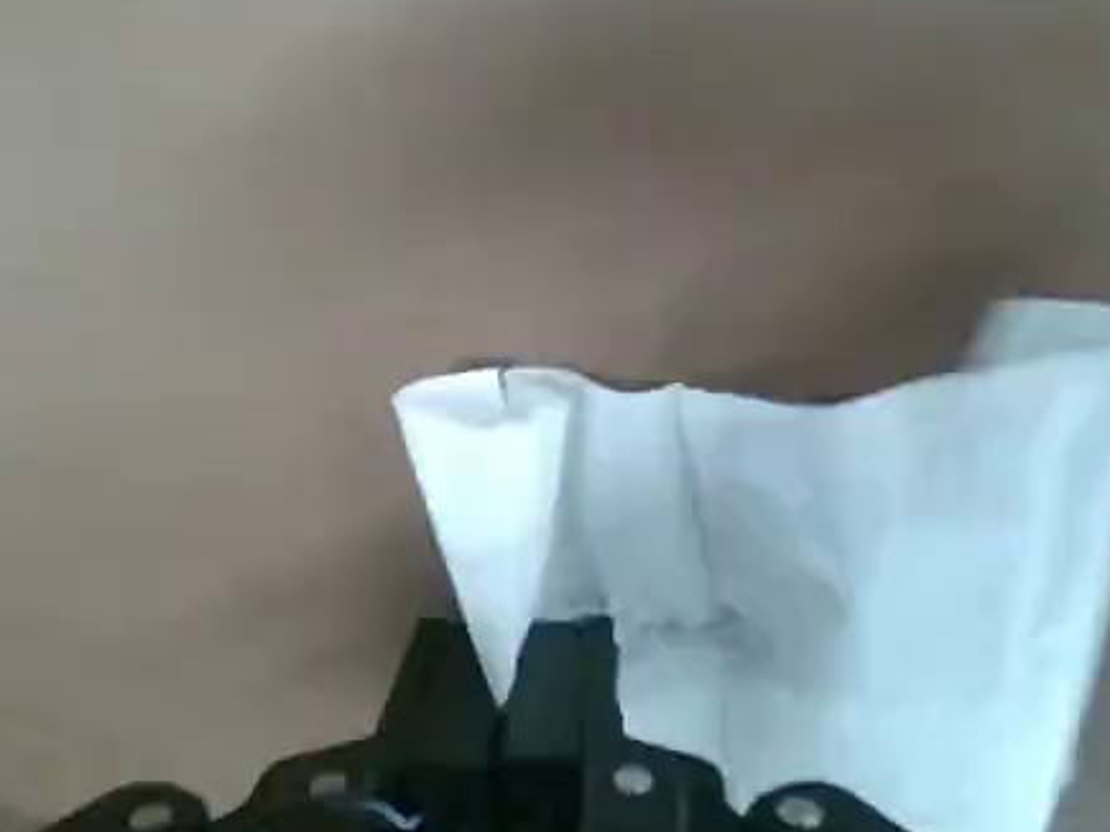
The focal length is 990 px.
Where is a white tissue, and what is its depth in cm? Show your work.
Position in the image: (856, 593)
Opposite edges: (405, 434), (1109, 615)
Apparent size = sqrt((1109 - 405)^2 + (615 - 434)^2) = 727 px
Real size: about 11.2 cm
Distance = focal length * real size / apparent size = 990 * 11.2 / 727 = 15.3 cm
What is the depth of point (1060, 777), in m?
0.166
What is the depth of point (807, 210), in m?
0.136
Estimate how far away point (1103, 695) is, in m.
0.162
